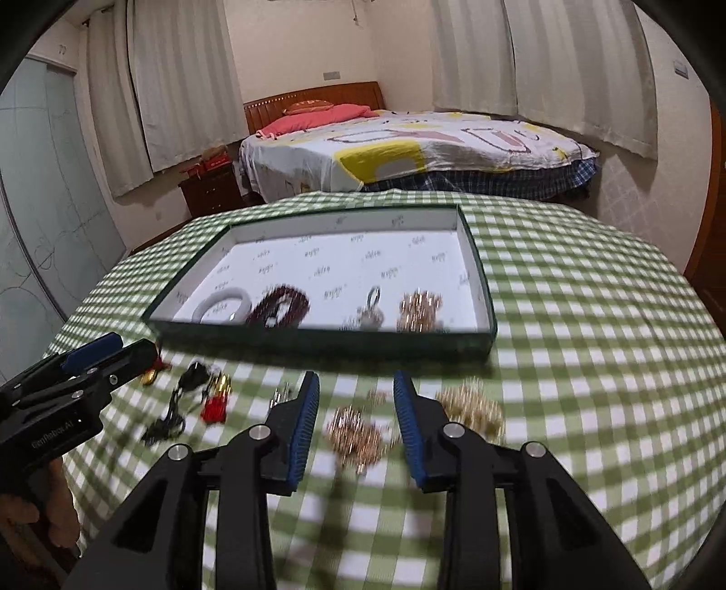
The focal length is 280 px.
Along the camera's viewing axis, the spot at (535, 146) is 78.5 centimetres out.
Of the spot at (247, 433) and the spot at (181, 386), the lower depth value goes to the spot at (247, 433).
When the spot at (547, 110) and the spot at (316, 76) are compared by camera distance, the farther is the spot at (316, 76).
From the camera's viewpoint, the farther of the spot at (183, 429) and the spot at (275, 89) is the spot at (275, 89).
